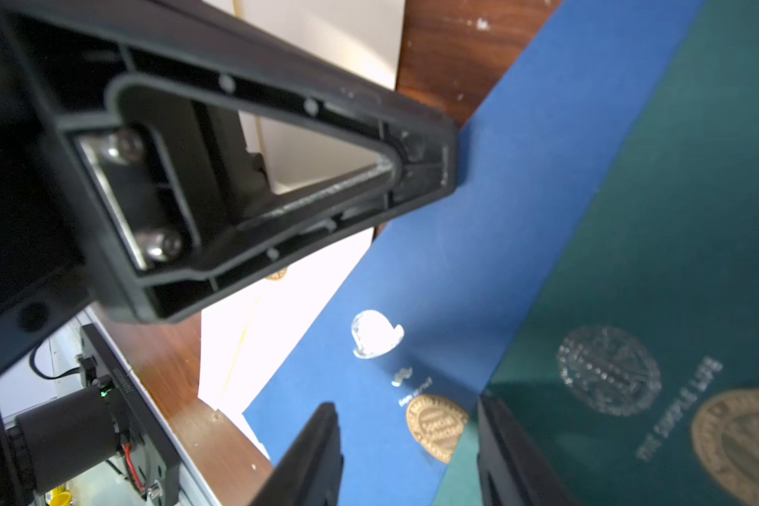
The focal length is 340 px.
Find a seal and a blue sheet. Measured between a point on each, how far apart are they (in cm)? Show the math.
Seal: pixel (434, 417), depth ≈ 11.3 cm
Blue sheet: pixel (454, 270), depth ≈ 10.7 cm
Gap in the image plane ≈ 4.7 cm
Depth gap = 11.3 - 10.7 = 0.6 cm
Straight-line distance = √(gap in the image plane² + depth gap²) = √(4.7² + 0.6²) = 4.7 cm
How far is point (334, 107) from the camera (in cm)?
8.3
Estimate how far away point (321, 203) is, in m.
0.096
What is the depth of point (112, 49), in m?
0.072
